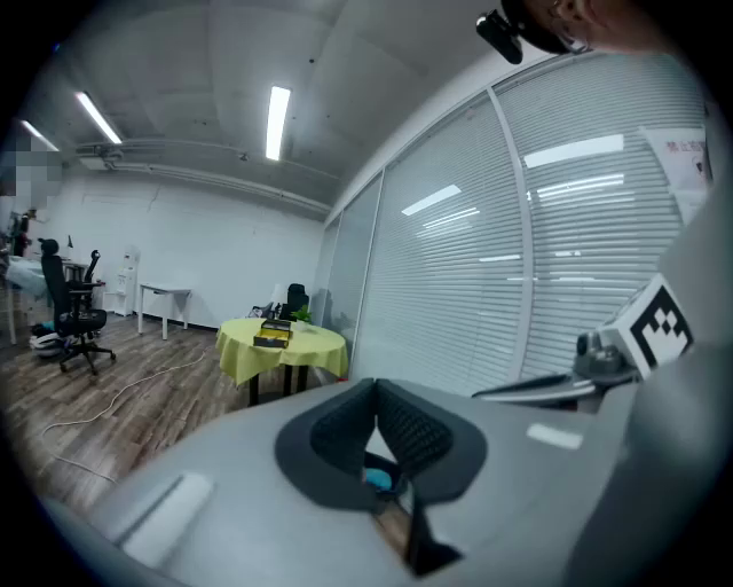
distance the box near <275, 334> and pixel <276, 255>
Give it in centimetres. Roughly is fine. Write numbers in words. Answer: Two hundred sixty-two centimetres
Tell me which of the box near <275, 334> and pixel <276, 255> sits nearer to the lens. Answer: The box near <275, 334>
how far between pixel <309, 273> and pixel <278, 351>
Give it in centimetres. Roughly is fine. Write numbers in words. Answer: Two hundred eighty-two centimetres
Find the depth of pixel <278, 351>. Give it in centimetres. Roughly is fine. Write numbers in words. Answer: Eighty-eight centimetres
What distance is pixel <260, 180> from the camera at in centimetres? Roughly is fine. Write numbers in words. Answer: Two hundred seventy-seven centimetres
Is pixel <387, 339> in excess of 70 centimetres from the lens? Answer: Yes
